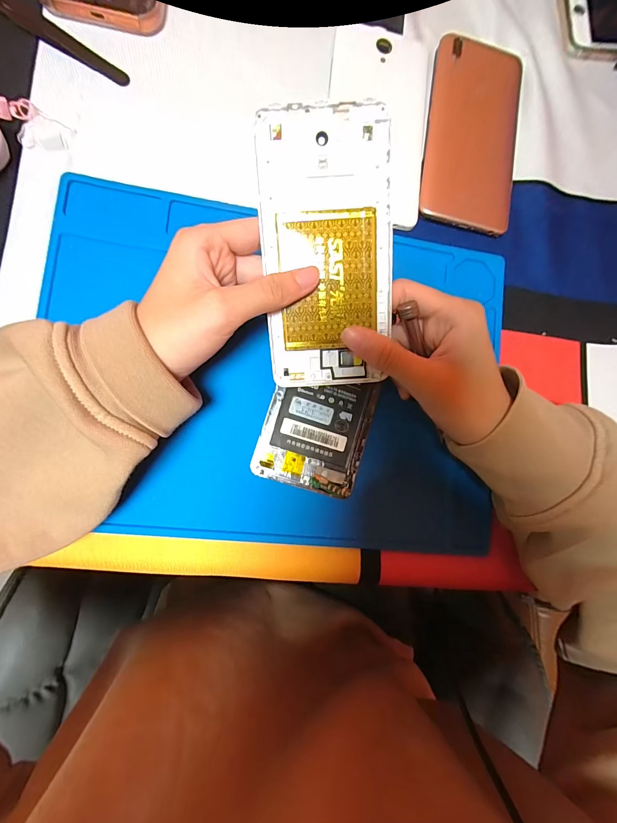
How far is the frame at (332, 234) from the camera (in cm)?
19.1
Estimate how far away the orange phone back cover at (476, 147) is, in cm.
26.7
